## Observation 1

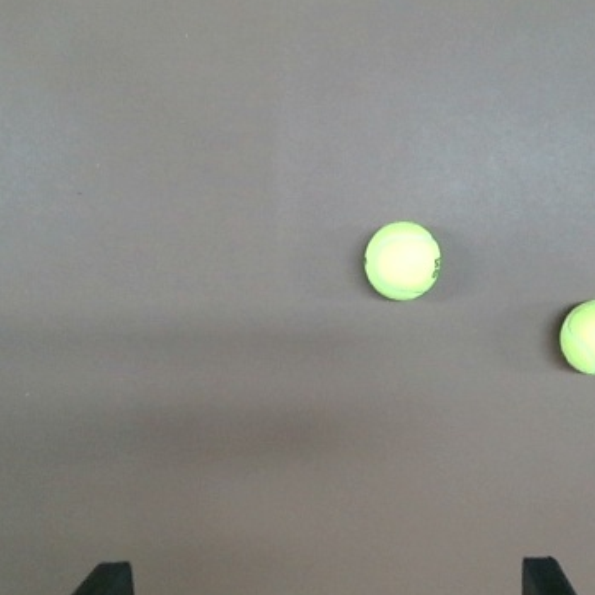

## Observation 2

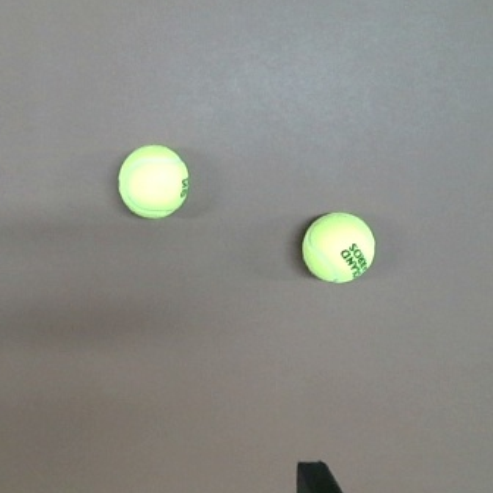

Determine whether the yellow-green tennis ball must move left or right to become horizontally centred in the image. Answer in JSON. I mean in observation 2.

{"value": "right"}

